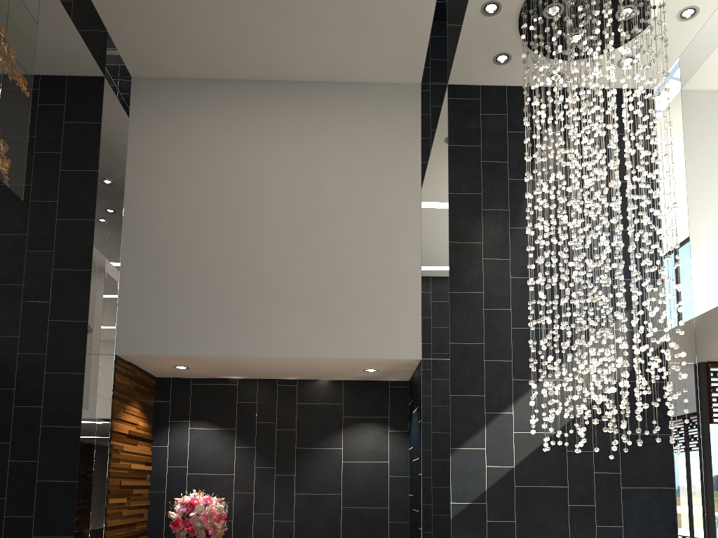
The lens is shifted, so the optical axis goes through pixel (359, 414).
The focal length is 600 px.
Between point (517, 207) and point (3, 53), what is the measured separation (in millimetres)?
4978

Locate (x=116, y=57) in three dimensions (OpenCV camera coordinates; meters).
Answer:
(-2.56, -3.77, 6.40)

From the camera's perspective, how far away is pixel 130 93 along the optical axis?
6.67m

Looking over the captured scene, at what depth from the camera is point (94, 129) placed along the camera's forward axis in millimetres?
6608

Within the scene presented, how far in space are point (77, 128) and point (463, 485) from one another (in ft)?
18.7

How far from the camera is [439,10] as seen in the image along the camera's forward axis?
5.71 metres

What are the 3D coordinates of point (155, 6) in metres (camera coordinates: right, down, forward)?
(-1.92, -3.85, 5.71)

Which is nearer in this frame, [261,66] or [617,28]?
[617,28]

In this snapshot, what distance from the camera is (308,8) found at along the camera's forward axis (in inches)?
225

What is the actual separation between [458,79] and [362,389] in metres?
3.67

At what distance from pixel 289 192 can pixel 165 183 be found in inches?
52.7

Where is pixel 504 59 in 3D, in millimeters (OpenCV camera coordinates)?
(1539, -3749, 6394)

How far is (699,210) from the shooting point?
6.63 meters

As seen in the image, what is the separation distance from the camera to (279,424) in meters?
7.55

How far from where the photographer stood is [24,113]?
210 inches

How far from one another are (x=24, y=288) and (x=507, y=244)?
5156mm

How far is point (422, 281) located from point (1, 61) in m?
4.18

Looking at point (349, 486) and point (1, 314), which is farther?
point (349, 486)

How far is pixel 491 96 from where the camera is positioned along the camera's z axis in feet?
22.1

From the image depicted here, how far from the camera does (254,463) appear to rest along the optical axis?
7485 millimetres

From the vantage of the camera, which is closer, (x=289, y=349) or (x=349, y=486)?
(x=289, y=349)
